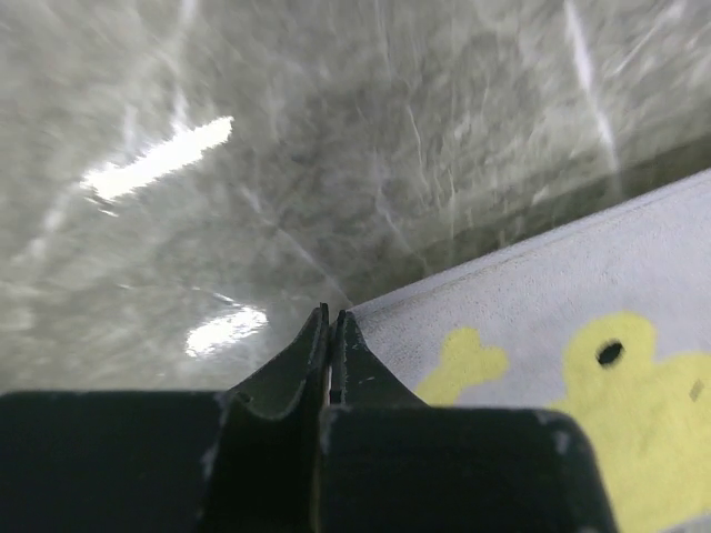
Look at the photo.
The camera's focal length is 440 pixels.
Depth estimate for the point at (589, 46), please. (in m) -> 0.158 meters.
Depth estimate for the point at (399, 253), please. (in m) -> 0.173 meters.
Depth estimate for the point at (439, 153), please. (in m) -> 0.162 meters.
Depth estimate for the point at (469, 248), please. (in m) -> 0.178 meters.
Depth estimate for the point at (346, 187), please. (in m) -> 0.160 meters.
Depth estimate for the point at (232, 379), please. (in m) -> 0.179 meters.
